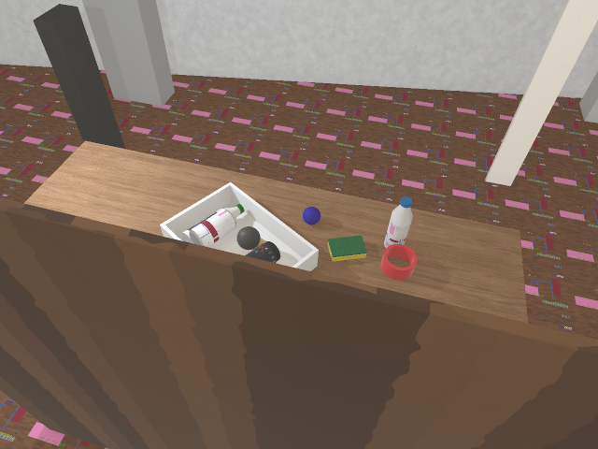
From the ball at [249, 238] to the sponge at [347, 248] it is 0.3 metres.
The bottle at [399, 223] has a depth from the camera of 1.2 metres.
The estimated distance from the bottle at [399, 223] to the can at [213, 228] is 0.5 metres.
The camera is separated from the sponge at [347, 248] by 1.3 metres.
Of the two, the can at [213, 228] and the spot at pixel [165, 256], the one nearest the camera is the spot at pixel [165, 256].
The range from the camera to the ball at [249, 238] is 1.2 metres.
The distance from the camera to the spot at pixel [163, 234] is 1.3 metres.
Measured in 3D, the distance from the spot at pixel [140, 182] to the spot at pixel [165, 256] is 1.0 metres.
